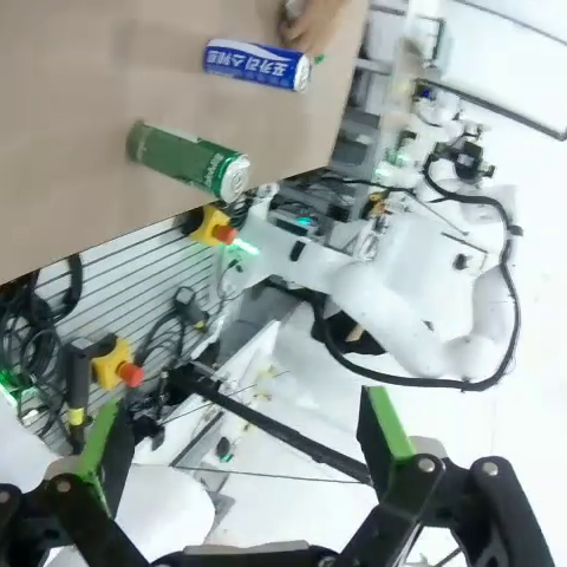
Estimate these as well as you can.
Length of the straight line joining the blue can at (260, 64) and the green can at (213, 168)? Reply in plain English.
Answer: The estimated distance from the green can at (213, 168) to the blue can at (260, 64) is 16.3 cm.
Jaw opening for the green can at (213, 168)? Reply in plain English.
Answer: From the image, the width of the green can at (213, 168) is estimated at 4.7 cm.
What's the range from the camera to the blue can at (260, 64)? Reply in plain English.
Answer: In this image, the depth of the blue can at (260, 64) is roughly 45.5 cm.
